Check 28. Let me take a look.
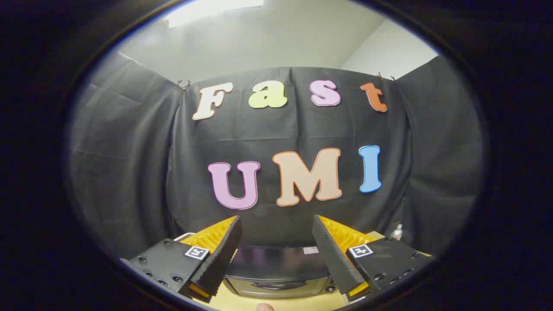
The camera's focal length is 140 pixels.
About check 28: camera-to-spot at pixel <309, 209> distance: 69.1 cm.
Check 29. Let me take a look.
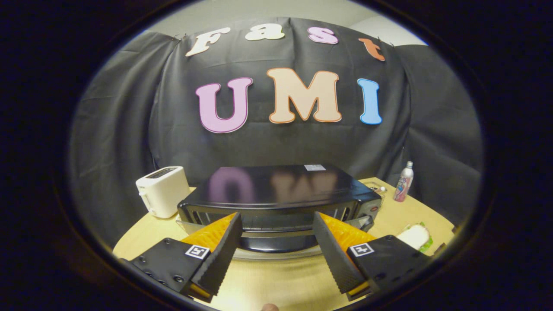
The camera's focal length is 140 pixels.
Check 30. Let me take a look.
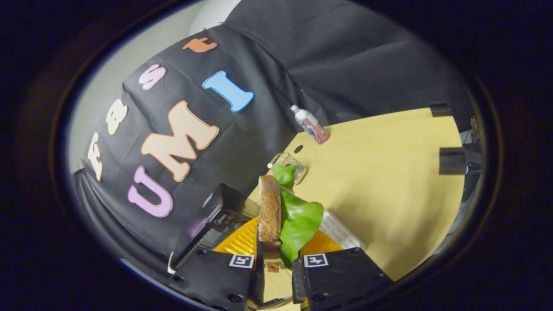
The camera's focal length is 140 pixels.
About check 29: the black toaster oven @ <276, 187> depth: 24.0 cm.
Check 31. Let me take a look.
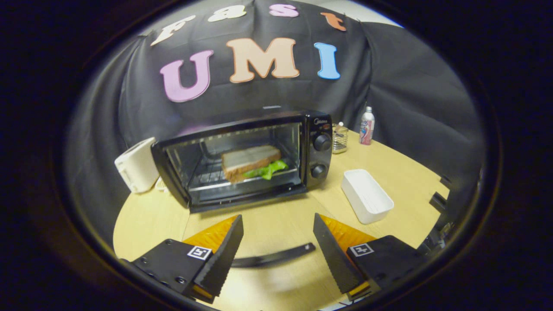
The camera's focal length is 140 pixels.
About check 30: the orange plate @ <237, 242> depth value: 8.5 cm.
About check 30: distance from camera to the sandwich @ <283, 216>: 9.9 cm.
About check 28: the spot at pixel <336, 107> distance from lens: 72.4 cm.
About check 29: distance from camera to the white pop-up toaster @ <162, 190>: 32.3 cm.
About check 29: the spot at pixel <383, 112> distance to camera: 62.4 cm.
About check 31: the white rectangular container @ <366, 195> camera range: 27.1 cm.
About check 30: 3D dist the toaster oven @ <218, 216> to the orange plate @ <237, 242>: 14.9 cm.
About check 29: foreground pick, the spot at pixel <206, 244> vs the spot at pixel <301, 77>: The spot at pixel <206, 244>.
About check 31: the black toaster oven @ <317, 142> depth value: 25.6 cm.
